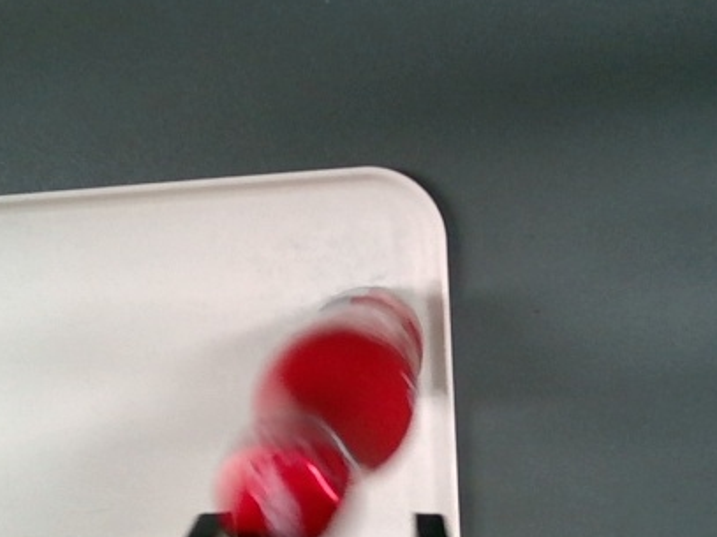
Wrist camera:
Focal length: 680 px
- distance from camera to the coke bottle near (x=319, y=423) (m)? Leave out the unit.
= 0.179
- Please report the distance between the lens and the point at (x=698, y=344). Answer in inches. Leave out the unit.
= 12.4
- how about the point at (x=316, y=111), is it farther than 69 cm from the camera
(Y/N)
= N
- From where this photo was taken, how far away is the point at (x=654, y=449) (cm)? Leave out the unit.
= 32.1
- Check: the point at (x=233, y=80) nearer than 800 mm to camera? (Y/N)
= Y
